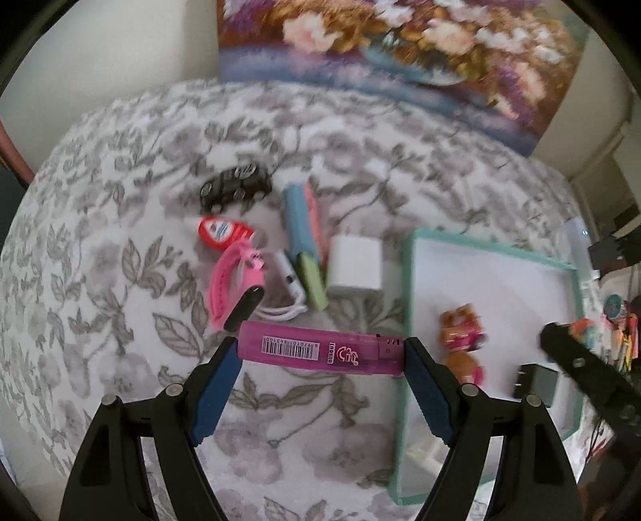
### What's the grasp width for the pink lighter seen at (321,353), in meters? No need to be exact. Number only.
0.02

